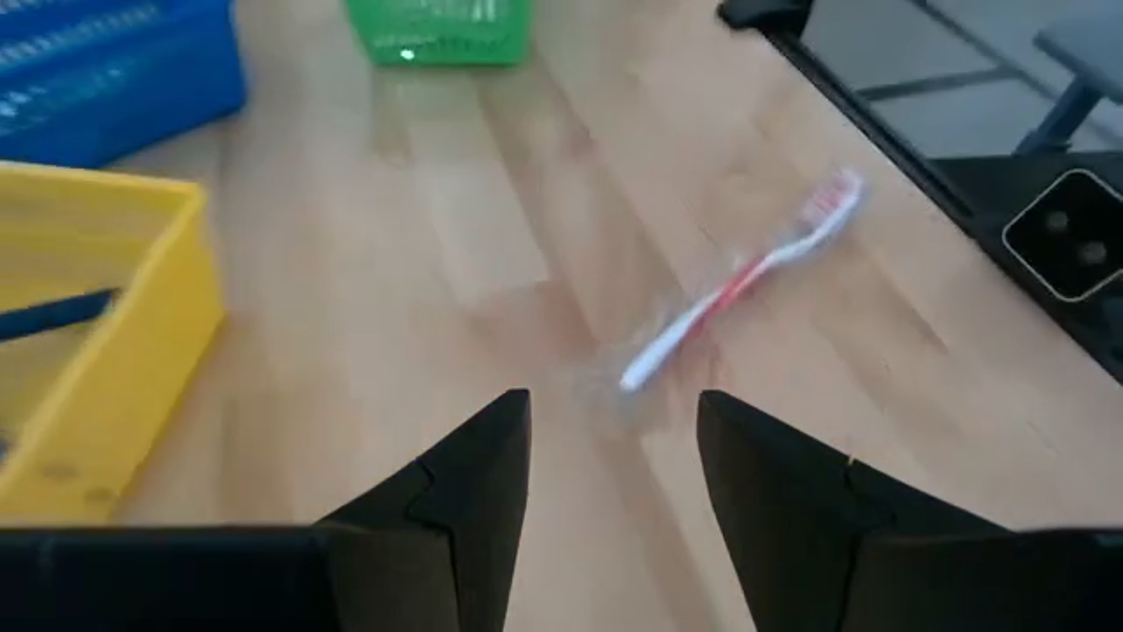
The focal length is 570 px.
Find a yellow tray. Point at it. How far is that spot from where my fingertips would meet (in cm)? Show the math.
Where the fingertips would meet: pixel (618, 420), depth ~ 11.0 cm
Yellow tray: pixel (102, 230), depth ~ 20.6 cm
Ahead = object depth - fingertip depth = 20.6 - 11.0 = 9.6 cm
Right of the fingertips ~ -18.0 cm
Down from the fingertips ~ -5.2 cm
Distance = sqrt(ahead**2 + right**2 + down**2) = sqrt(9.6**2 + (-18.0)**2 + (-5.2)**2) = 21.1 cm
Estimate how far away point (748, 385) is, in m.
0.220
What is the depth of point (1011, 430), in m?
0.214
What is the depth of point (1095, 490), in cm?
20.2
